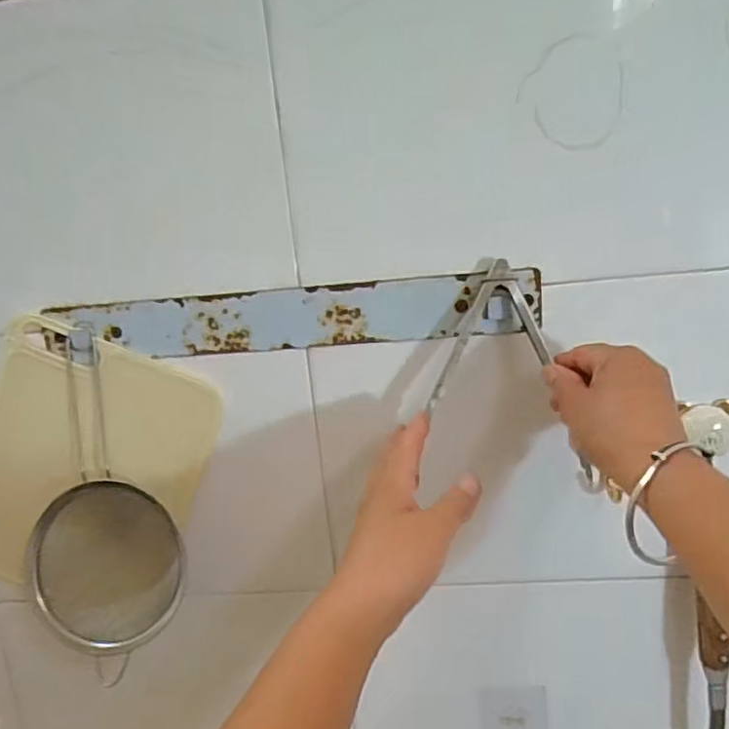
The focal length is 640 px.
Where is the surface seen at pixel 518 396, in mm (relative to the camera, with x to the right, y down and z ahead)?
(124, 25, 515)

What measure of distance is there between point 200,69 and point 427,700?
61.5cm

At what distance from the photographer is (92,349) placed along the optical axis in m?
0.525

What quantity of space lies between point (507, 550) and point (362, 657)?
0.778 feet

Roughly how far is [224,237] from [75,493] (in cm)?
27.5

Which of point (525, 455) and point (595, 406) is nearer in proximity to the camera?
point (595, 406)

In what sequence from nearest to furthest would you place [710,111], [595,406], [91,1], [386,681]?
1. [595,406]
2. [710,111]
3. [91,1]
4. [386,681]

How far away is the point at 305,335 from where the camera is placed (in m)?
0.507

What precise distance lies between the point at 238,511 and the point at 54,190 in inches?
13.28

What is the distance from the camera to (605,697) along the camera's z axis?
55.8 centimetres

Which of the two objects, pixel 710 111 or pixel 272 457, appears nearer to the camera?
pixel 710 111

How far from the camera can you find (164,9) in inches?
21.58

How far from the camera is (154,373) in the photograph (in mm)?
530

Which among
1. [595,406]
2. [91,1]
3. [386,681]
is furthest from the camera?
[386,681]

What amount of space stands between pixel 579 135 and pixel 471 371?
192 mm

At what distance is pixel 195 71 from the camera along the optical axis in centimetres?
57.7

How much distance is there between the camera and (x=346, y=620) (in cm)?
31.7

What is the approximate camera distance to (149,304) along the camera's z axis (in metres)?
0.520

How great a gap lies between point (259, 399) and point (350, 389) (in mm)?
75

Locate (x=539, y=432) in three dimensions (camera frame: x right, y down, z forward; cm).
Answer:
(14.0, 5.4, 51.5)

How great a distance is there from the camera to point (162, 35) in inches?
22.02

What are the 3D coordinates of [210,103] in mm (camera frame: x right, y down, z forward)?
(-142, -240, 591)

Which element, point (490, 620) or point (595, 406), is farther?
point (490, 620)
